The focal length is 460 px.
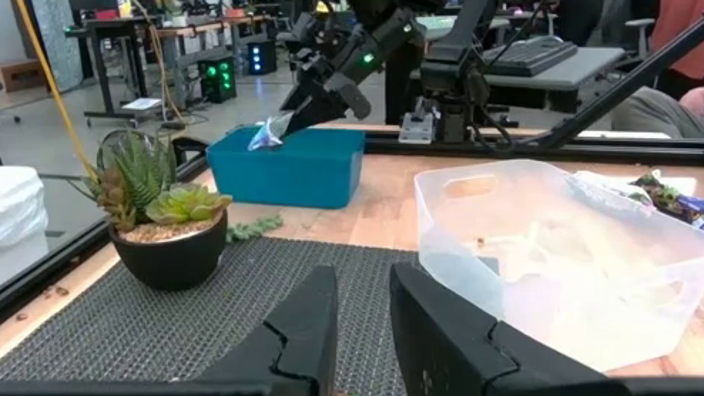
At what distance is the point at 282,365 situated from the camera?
6.0cm

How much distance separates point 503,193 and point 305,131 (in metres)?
0.29

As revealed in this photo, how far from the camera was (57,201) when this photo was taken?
266.0 centimetres

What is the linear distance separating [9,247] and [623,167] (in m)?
1.52

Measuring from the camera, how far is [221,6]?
4230mm

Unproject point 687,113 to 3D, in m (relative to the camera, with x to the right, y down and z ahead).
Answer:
(0.896, -0.228, 1.300)

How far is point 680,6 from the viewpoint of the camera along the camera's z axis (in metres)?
3.77

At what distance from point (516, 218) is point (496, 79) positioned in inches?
23.86

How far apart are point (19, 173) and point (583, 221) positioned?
5.130 feet

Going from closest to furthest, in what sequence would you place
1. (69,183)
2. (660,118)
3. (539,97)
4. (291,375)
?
(291,375), (539,97), (660,118), (69,183)

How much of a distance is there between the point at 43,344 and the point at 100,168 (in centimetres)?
14.9

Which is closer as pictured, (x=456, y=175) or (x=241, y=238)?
(x=456, y=175)

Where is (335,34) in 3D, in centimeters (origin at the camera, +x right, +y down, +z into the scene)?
(-2.1, -19.6, 55.2)

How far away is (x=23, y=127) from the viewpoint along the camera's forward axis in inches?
155.21

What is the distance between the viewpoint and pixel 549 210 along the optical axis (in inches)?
17.68

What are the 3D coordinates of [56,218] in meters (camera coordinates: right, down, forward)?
(-1.650, 0.115, 2.438)

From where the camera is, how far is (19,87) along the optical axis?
4462mm

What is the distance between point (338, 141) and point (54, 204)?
265.2cm

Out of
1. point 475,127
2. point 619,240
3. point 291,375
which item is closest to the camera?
point 291,375

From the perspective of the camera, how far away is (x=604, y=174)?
65.2 centimetres

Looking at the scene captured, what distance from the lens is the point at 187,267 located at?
38.1 cm

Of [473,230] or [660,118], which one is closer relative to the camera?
[473,230]

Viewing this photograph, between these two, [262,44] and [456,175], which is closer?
[456,175]
